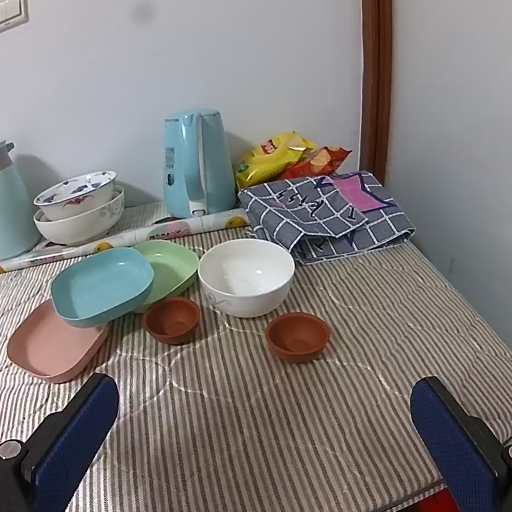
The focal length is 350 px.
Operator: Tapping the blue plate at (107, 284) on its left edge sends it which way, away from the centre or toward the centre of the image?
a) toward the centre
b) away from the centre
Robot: a
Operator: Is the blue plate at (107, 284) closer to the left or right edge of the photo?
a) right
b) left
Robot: b
